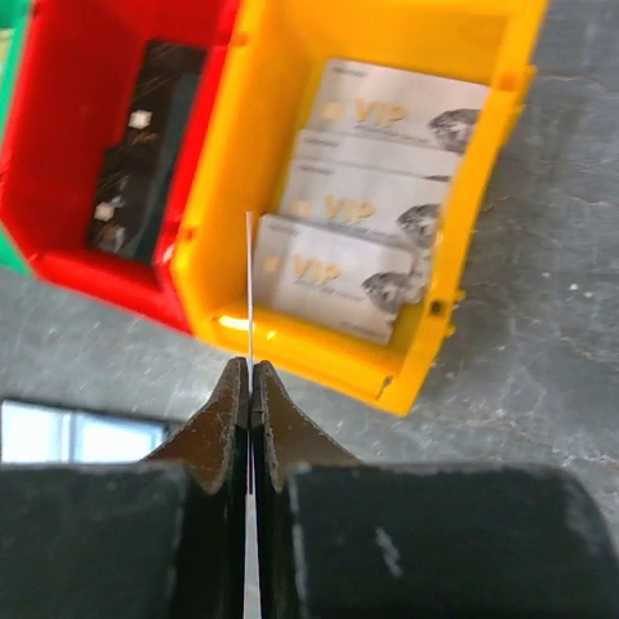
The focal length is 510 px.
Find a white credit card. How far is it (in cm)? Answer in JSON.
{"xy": [364, 99], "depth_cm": 26.5}
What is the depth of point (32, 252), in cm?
30.1
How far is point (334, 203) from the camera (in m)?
0.272
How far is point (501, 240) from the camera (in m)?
0.257
